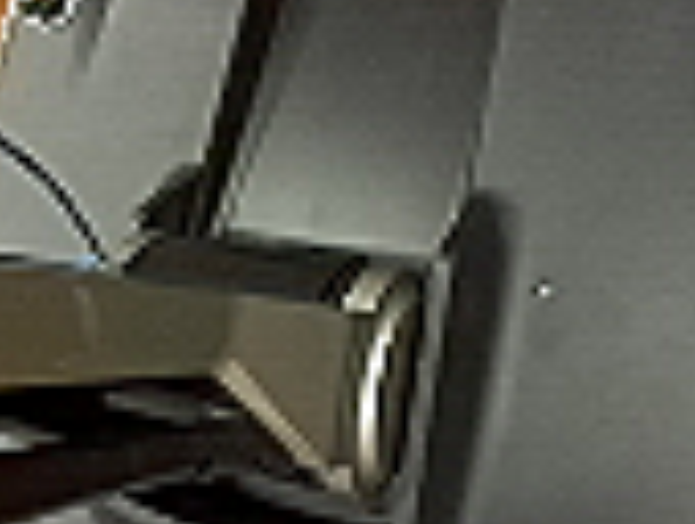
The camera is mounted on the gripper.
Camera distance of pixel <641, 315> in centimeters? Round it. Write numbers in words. Thirty-nine centimetres
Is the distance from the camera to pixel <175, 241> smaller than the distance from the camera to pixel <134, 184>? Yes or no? Yes
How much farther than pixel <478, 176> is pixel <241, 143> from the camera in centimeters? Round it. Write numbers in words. Eleven centimetres
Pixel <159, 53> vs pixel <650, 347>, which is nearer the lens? Pixel <650, 347>
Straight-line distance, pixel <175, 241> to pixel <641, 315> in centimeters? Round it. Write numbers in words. Twenty-five centimetres
